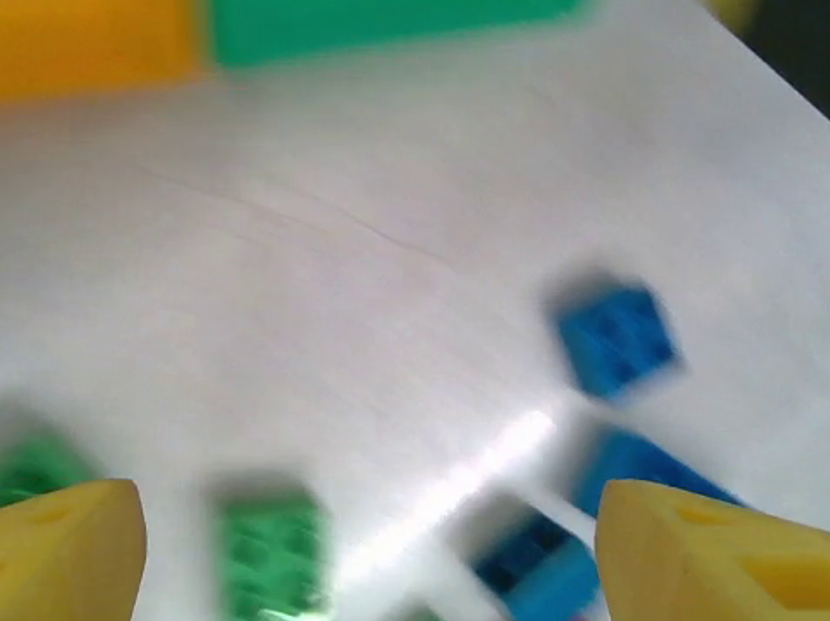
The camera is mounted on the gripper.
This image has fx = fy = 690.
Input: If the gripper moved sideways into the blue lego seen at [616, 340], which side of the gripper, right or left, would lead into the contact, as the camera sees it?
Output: Right
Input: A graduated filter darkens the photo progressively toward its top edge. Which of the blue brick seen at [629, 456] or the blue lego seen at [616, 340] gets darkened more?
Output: The blue lego
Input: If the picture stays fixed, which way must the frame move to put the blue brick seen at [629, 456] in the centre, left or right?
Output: Right
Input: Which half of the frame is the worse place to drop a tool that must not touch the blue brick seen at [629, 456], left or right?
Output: Right
